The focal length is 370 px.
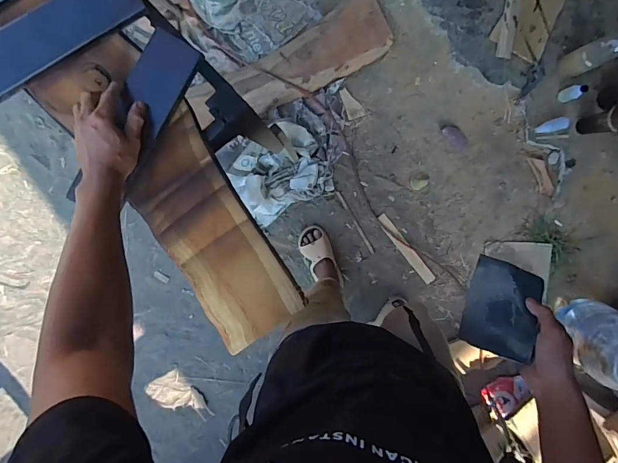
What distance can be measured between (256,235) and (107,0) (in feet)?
1.416

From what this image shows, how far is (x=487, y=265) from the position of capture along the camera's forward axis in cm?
59.0

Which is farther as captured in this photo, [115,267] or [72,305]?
[115,267]

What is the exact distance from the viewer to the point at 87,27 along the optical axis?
0.613m

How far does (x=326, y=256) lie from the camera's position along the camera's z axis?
1.355 meters

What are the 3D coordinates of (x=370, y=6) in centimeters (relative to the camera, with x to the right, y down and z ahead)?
(20.9, -76.0, 125.5)

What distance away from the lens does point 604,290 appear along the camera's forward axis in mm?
1499

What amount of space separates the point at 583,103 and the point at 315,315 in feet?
3.987

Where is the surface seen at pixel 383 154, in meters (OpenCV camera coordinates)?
(0.281, -0.291, 1.396)

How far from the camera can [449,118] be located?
133.0cm

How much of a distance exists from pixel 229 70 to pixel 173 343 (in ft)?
3.374

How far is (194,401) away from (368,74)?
1400mm

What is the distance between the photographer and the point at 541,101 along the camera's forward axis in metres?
1.268

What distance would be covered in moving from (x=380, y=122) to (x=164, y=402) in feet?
4.416

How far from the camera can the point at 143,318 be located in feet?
4.658

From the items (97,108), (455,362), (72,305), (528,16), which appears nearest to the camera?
(72,305)

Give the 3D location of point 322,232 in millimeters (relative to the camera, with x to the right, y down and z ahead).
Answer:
(53, 4, 1414)

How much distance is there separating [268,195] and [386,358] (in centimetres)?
100.0

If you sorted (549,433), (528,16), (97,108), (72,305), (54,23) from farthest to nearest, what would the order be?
1. (528,16)
2. (54,23)
3. (97,108)
4. (549,433)
5. (72,305)

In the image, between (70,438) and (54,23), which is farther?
(54,23)

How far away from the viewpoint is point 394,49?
133.3 cm

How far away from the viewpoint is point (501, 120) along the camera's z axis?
4.296ft
